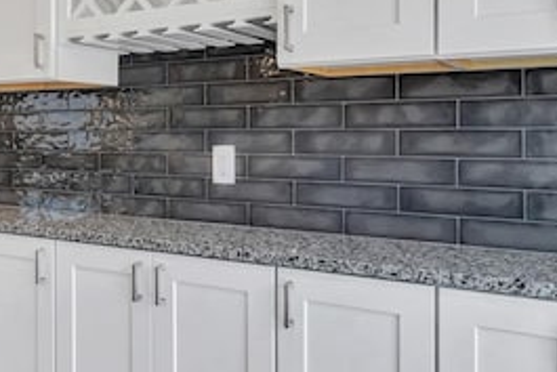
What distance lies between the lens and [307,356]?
5.57ft

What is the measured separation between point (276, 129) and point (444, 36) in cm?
70

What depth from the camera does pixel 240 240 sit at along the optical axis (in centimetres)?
190

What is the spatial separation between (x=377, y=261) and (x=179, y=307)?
0.58 metres

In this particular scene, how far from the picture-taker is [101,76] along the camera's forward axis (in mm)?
2306

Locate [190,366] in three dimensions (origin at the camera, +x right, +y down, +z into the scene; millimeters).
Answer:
(-250, 492, 1866)

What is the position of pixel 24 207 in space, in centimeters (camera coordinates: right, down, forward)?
(-104, 9, 264)

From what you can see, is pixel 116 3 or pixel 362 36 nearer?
pixel 362 36

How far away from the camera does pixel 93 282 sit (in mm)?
2003

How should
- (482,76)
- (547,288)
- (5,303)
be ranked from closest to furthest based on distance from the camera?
1. (547,288)
2. (482,76)
3. (5,303)

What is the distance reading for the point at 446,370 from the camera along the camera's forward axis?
1.55 metres

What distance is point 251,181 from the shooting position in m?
2.18

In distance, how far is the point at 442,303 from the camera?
1544 millimetres

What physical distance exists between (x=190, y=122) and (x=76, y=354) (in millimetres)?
837

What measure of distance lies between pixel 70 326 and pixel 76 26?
0.95m

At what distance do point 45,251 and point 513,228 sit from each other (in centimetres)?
137

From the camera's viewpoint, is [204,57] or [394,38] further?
[204,57]

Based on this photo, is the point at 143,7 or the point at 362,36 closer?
the point at 362,36

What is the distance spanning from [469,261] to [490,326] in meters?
0.19

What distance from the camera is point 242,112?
86.0 inches

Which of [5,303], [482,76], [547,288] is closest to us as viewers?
[547,288]

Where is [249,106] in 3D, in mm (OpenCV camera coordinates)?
(-102, -263, 2169)

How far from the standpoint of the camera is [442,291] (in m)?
1.54
